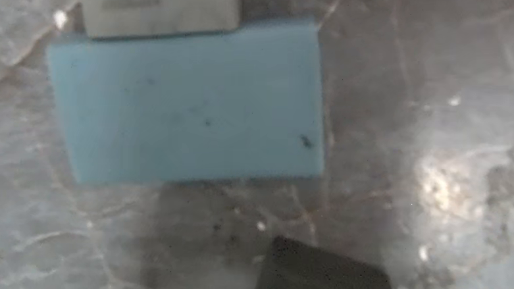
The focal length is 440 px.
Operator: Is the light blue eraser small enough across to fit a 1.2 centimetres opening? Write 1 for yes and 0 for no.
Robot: 0
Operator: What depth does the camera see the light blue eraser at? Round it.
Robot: Roughly 8 centimetres.
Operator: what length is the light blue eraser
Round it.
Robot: Roughly 5 centimetres.
